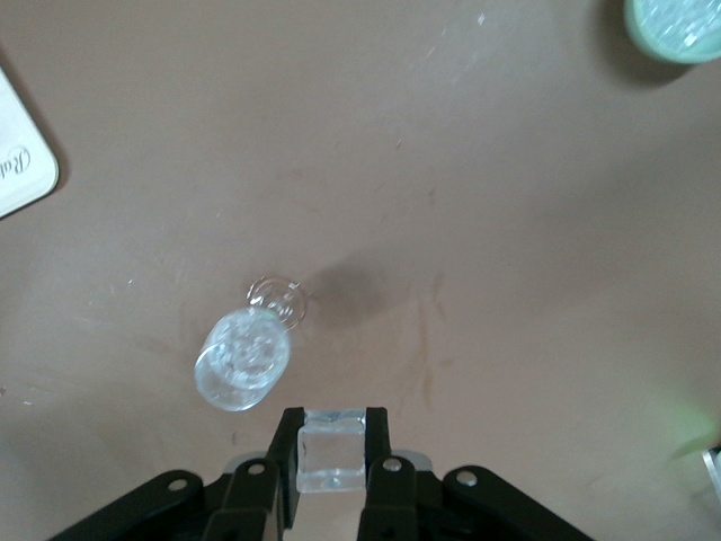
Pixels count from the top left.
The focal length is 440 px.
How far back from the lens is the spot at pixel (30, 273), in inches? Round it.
The camera is 21 in from the spot at pixel (30, 273).
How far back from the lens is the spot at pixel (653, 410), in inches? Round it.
The camera is 23 in from the spot at pixel (653, 410).
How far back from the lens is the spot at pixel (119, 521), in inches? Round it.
The camera is 4 in from the spot at pixel (119, 521).
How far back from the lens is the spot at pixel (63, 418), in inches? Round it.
The camera is 23 in from the spot at pixel (63, 418).
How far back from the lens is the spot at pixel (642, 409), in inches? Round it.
The camera is 23 in from the spot at pixel (642, 409).
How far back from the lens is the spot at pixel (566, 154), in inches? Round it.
The camera is 20 in from the spot at pixel (566, 154).
